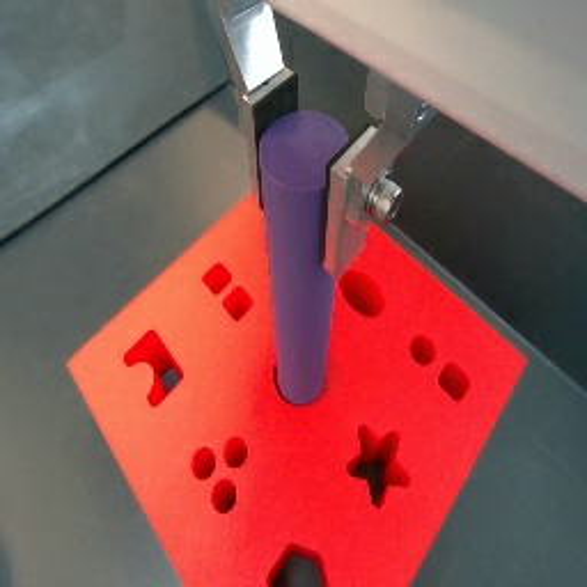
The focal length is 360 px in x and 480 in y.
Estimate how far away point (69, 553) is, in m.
0.241
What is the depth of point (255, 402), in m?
0.233
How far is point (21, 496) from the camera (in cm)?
25.6
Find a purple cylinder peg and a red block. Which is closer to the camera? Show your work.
Purple cylinder peg: pixel (296, 152), depth ≈ 12.4 cm
Red block: pixel (230, 478), depth ≈ 21.3 cm
Compare the depths: 12.4 < 21.3
Closer to the camera: purple cylinder peg
